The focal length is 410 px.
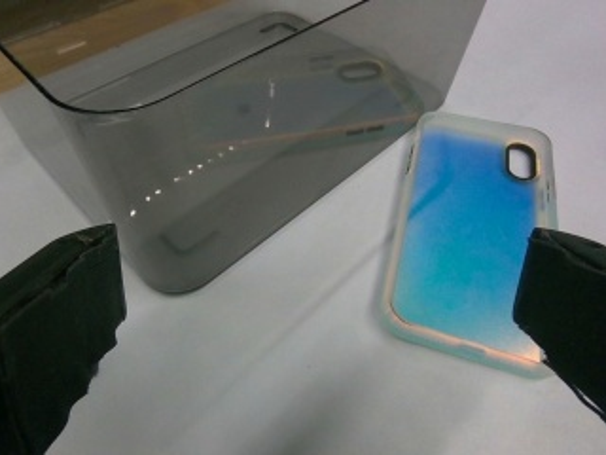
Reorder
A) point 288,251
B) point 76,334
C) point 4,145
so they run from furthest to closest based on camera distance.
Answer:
point 4,145
point 288,251
point 76,334

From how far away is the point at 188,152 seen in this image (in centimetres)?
12.3

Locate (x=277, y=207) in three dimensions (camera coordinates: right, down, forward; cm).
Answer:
(-1.2, -0.9, 18.7)

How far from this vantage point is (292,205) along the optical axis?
19.8cm

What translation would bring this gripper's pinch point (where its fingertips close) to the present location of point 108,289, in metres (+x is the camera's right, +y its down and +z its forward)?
(-0.042, 0.005, -0.034)

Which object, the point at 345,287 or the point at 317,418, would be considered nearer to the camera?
the point at 317,418

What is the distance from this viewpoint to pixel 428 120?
26.2 cm

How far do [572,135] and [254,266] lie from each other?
8.48 inches

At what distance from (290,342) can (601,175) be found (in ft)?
0.668

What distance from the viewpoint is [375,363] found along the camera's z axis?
0.167 metres

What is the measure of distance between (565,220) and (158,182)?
20.5 cm

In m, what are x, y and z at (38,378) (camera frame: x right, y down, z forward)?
(-0.040, 0.023, 0.060)

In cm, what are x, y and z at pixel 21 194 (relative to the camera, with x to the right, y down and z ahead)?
(-14.8, -1.7, 20.7)

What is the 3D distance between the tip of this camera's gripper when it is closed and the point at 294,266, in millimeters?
79

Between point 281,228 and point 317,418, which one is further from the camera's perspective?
point 281,228

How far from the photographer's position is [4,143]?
0.229 meters

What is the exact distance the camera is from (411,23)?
0.578ft

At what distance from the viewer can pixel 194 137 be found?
0.120m

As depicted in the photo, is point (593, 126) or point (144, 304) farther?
point (593, 126)

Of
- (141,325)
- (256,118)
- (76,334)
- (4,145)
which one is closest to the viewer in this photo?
(76,334)

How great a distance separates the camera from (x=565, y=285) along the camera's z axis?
79 millimetres

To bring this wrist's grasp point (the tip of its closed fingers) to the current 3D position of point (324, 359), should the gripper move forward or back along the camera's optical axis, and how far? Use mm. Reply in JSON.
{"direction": "forward", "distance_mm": 52}

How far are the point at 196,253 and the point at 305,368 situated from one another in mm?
63

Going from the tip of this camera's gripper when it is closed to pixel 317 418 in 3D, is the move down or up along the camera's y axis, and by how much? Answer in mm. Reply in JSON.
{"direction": "down", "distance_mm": 63}

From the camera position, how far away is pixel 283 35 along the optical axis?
316 mm

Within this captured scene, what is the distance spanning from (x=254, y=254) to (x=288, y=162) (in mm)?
49

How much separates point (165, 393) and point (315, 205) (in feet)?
0.370
